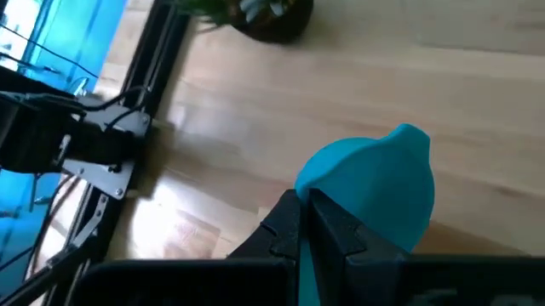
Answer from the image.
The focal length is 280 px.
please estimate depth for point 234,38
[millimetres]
Around 379 millimetres.
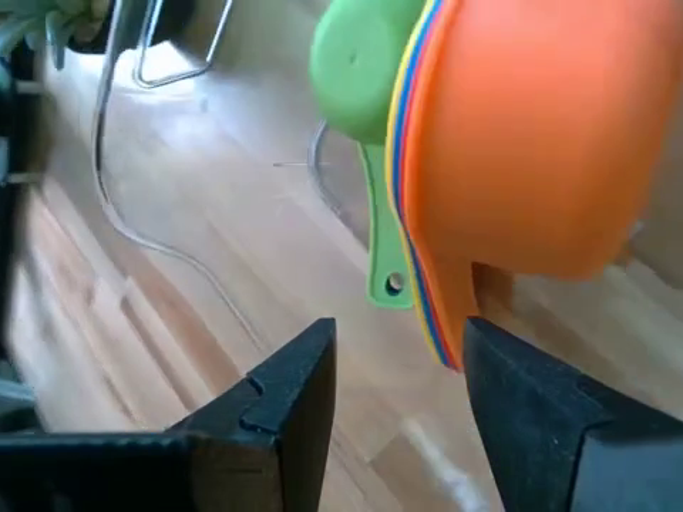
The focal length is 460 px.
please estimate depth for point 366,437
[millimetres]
Around 265 millimetres.
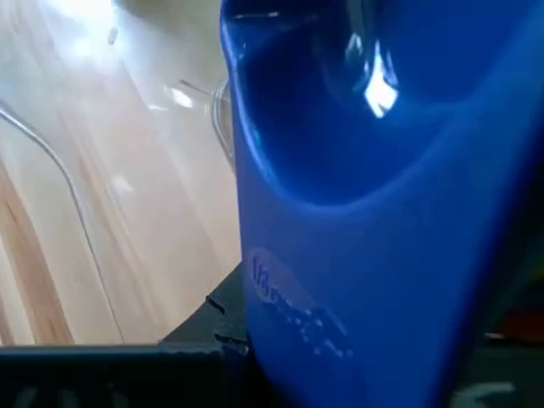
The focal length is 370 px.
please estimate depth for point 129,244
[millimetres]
Around 213 millimetres.
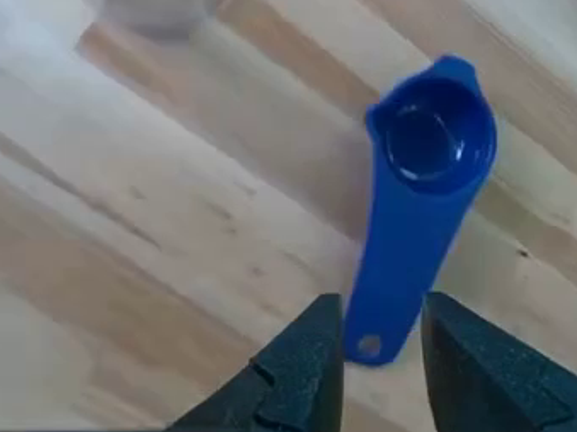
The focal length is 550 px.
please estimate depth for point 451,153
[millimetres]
Around 237 millimetres.
